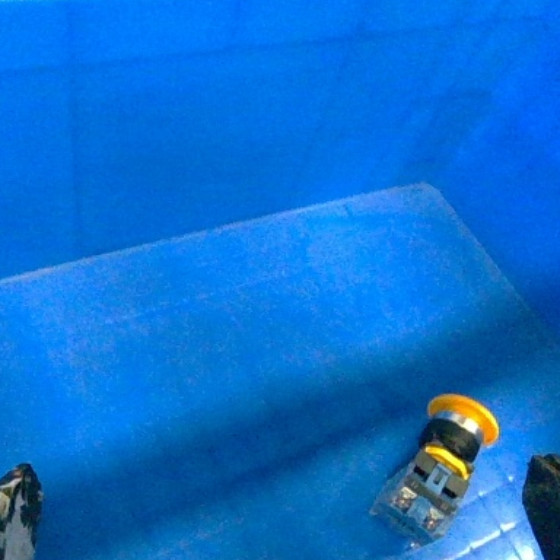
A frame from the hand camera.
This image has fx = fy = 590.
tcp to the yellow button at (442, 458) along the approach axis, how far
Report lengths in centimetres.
14.8 cm
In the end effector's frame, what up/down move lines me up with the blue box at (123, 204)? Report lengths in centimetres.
2.3 cm down
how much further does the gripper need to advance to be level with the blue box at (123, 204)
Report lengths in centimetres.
23.5 cm
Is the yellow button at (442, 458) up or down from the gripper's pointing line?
Down
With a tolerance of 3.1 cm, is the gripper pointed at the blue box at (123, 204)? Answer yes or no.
No
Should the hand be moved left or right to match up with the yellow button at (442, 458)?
Right
